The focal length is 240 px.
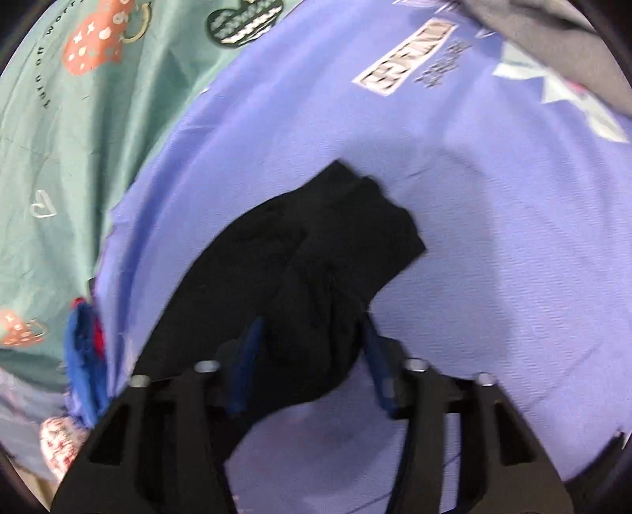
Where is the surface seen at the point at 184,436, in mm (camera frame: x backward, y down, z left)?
(-43, 45, 33)

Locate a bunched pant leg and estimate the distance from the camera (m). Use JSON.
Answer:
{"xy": [328, 253], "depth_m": 0.131}

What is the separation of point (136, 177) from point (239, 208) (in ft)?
0.767

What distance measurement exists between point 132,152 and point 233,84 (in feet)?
0.608

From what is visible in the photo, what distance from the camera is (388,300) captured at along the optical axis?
129mm

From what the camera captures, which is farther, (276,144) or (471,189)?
(276,144)

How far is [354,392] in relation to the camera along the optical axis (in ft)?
0.407

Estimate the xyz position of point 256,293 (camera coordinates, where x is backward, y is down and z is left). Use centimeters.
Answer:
(-14.1, 2.1, 3.3)

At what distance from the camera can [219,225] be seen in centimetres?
18.8

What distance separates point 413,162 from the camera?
138 mm

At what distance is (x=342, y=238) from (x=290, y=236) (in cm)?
3.3

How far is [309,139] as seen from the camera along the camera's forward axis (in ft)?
0.562

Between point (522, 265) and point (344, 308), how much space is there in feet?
0.340

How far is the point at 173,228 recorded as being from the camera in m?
0.212

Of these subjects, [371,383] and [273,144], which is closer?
[371,383]

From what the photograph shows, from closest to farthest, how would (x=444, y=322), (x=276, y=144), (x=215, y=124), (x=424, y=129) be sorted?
(x=444, y=322) → (x=424, y=129) → (x=276, y=144) → (x=215, y=124)

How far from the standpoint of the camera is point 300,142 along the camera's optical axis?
0.173 m

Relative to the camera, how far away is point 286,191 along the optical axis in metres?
0.169
